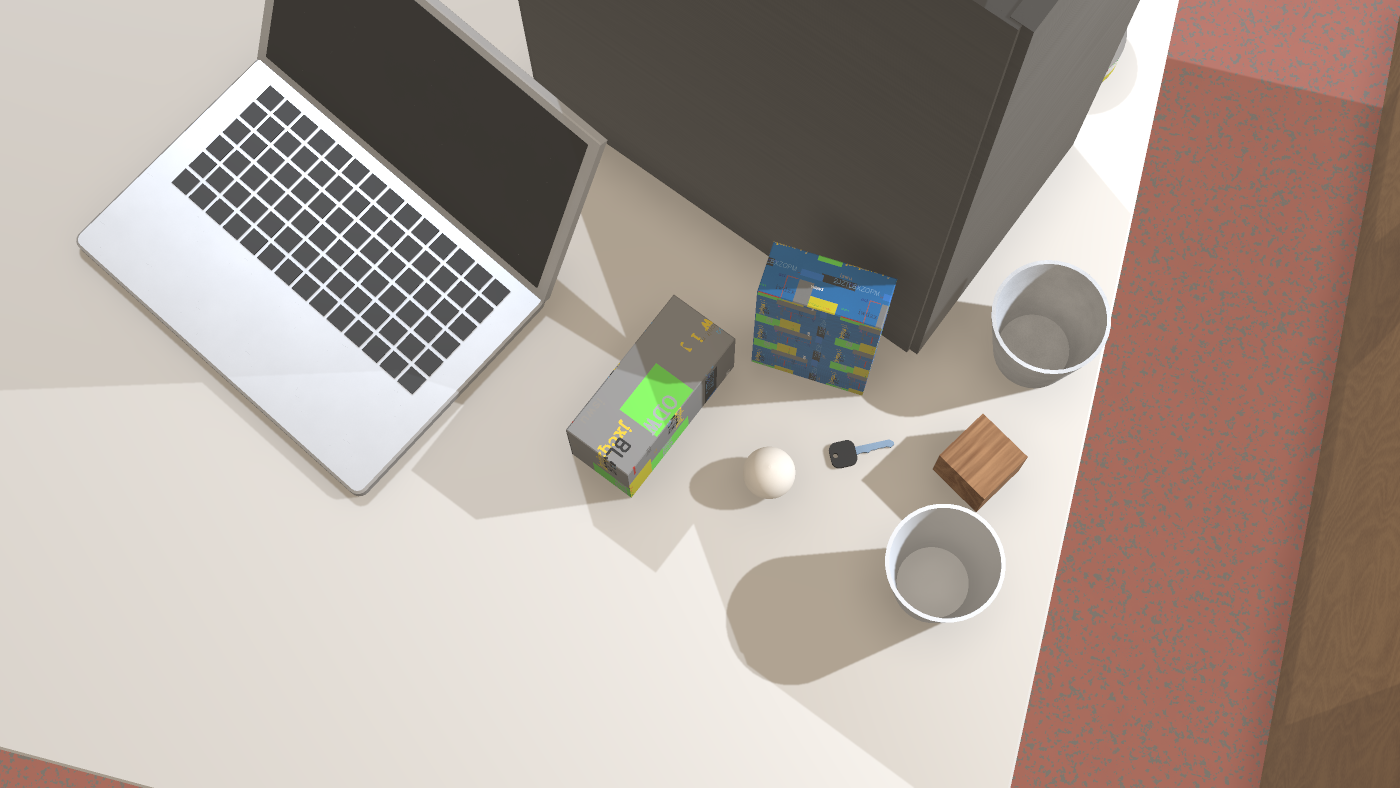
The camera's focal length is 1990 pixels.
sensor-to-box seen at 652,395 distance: 146 cm
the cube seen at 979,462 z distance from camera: 148 cm
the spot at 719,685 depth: 148 cm
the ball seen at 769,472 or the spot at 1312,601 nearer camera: the ball seen at 769,472
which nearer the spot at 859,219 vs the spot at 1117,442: the spot at 859,219
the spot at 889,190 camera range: 129 cm
